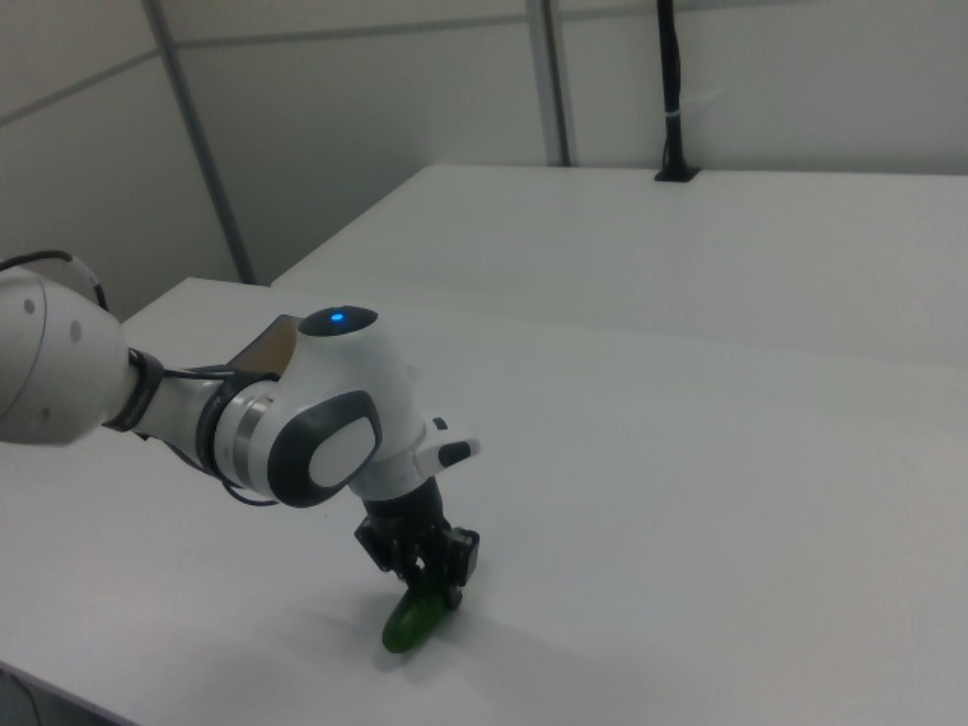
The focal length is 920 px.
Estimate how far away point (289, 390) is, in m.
0.754
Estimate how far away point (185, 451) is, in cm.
79.8
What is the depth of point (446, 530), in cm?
91.2
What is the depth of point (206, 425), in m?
0.779
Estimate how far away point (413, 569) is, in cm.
97.5
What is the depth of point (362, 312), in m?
0.796
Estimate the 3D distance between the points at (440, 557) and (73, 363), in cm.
47.1
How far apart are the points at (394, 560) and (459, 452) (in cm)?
15.8
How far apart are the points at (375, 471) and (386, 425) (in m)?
0.047
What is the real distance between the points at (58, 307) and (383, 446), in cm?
32.8
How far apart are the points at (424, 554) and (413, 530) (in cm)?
4.4
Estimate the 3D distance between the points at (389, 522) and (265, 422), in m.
0.191
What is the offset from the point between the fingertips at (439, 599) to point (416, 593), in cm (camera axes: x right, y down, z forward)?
-2.4, -0.7, -0.3
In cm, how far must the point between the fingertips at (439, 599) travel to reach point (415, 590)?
2.9
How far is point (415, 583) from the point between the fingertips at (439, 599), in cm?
3.3
